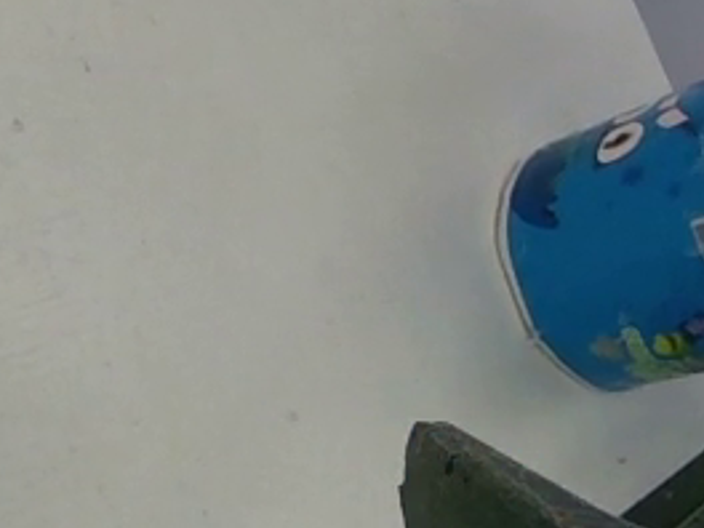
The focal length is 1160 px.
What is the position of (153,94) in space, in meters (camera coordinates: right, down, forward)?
(-0.066, -0.056, 0.380)

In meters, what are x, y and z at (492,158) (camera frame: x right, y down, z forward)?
(0.057, -0.045, 0.522)

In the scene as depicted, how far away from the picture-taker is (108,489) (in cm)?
31.7

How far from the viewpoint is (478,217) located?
1.644 ft

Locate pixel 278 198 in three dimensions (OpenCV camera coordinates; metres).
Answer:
(-0.027, -0.023, 0.411)

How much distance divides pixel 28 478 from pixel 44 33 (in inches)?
5.57

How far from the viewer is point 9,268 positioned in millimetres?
315

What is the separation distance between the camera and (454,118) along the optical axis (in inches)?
20.13

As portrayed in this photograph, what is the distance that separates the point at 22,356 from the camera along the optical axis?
1.017 feet

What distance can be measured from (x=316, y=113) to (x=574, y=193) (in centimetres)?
11.3

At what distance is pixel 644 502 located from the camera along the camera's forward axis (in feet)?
1.73

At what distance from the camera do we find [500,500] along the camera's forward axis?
0.12 m

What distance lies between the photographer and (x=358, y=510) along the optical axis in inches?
15.39

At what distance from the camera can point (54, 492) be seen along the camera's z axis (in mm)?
304

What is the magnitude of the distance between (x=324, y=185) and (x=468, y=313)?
84 millimetres
